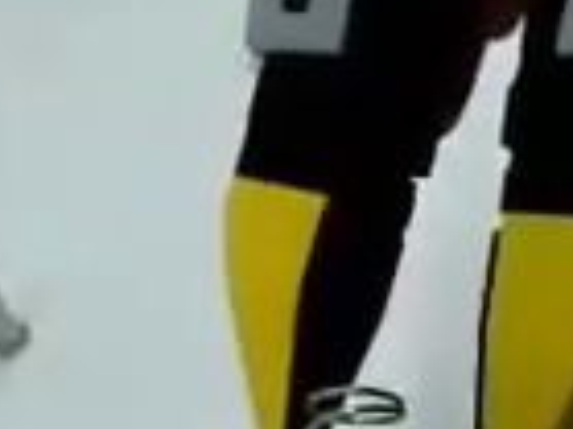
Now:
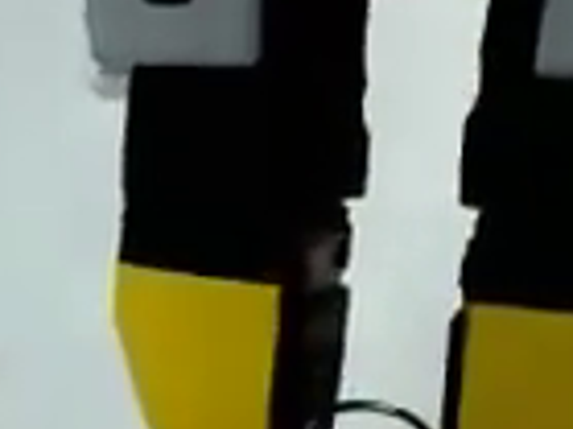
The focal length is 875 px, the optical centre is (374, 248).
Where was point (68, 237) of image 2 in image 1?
[110, 168]
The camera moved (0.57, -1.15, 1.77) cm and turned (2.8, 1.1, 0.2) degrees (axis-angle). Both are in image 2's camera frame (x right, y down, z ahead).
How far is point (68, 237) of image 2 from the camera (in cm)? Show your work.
In image 1: (110, 168)
Lens distortion: too large to triangulate
Depth ~ 34.8 cm
